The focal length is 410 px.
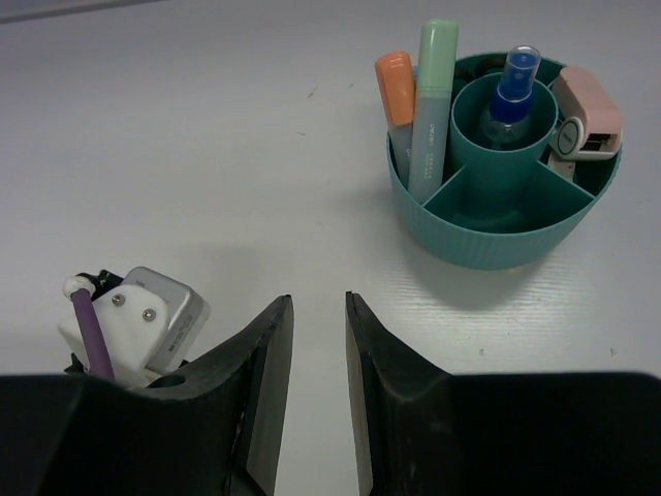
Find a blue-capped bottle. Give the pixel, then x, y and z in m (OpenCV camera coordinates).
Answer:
[511, 103], at (0.104, -0.085, 0.235)

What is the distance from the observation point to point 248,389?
3.06 inches

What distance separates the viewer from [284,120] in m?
0.434

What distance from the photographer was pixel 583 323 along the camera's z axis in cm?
30.2

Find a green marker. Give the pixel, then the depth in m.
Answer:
(434,93), 0.258 m

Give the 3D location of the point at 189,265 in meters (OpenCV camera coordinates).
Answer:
(-0.137, 0.013, 0.391)

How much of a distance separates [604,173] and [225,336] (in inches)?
12.11

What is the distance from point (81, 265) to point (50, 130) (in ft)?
0.689

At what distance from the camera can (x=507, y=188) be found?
0.273 metres

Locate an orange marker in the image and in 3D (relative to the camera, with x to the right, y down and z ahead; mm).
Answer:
(395, 87), at (41, -107, 266)

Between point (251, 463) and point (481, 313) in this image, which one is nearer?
point (251, 463)

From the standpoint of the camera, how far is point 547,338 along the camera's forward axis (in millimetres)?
303

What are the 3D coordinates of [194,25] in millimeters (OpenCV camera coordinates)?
(-179, -293, 525)

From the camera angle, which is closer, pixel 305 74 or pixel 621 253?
pixel 621 253

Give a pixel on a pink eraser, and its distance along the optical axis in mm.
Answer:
(589, 109), 238 mm

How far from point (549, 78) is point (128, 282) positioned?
0.303 m

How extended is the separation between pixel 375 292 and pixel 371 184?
105 mm

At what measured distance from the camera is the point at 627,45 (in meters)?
0.383

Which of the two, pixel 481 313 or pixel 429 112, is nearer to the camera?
pixel 429 112

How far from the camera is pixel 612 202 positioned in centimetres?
33.2

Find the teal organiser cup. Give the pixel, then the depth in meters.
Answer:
(496, 243), 0.258 meters

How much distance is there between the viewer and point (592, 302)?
12.06 inches
